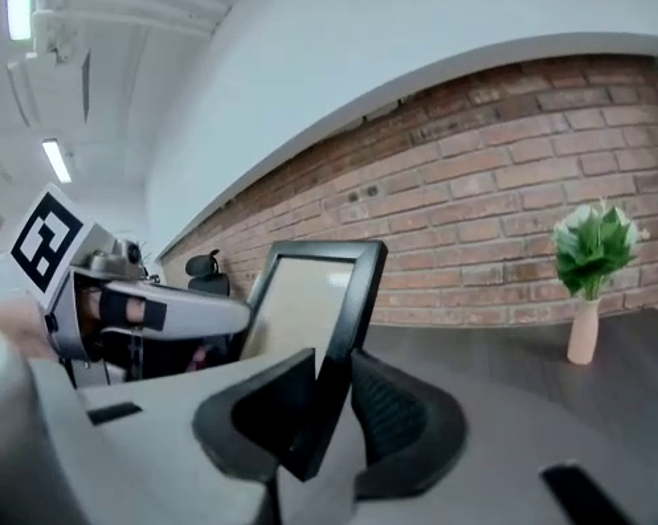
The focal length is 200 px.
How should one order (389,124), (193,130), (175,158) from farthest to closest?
(175,158)
(193,130)
(389,124)

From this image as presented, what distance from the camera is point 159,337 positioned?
10.7cm

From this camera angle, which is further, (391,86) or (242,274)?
(242,274)

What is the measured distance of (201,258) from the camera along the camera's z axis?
1.22 m

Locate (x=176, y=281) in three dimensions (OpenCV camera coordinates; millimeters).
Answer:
(-2162, 274, 2480)

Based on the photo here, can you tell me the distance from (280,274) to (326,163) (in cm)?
65.8

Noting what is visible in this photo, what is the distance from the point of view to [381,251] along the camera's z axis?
0.12 metres

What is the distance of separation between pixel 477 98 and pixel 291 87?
0.58 meters

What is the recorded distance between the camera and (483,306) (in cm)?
46.5

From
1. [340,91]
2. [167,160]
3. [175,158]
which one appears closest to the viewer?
[340,91]

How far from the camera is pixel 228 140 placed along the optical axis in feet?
2.75

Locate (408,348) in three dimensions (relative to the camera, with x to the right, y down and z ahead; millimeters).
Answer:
(211, 233, 493)

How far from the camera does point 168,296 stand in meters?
0.11

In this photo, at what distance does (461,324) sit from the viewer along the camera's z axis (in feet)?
1.68

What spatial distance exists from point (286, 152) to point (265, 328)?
711 mm

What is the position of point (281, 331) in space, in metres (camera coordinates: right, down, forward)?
(-0.033, 0.048, 0.134)

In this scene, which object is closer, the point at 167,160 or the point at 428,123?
the point at 428,123

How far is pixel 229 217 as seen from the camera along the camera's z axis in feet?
3.89

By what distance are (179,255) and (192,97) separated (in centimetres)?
177.8

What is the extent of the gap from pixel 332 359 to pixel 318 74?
2.427 ft

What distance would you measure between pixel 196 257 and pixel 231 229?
0.35m

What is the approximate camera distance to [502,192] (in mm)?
390

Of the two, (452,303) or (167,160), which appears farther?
(167,160)
